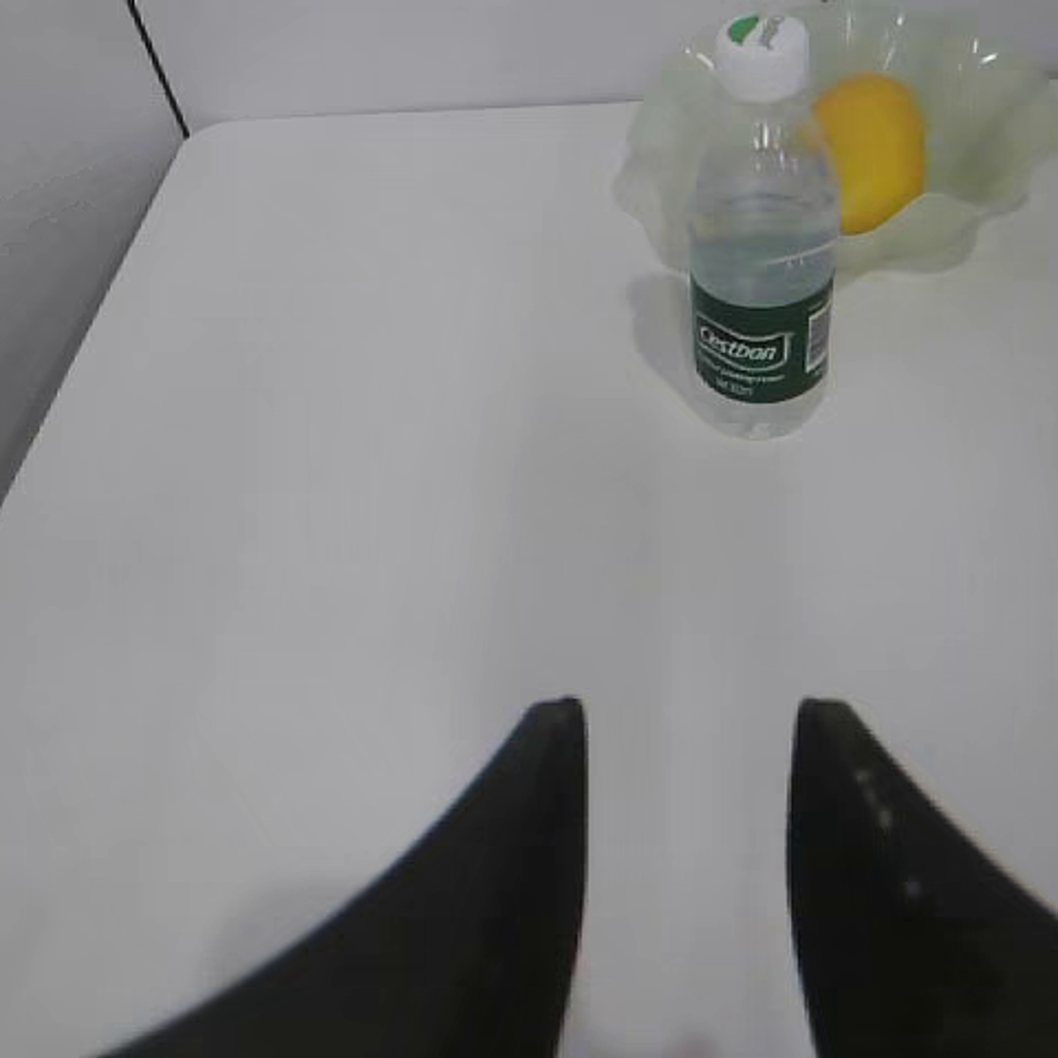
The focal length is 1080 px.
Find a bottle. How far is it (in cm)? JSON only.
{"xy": [765, 214], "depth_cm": 39.7}
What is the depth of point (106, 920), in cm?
35.0
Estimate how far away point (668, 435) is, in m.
0.480
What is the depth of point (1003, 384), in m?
0.491
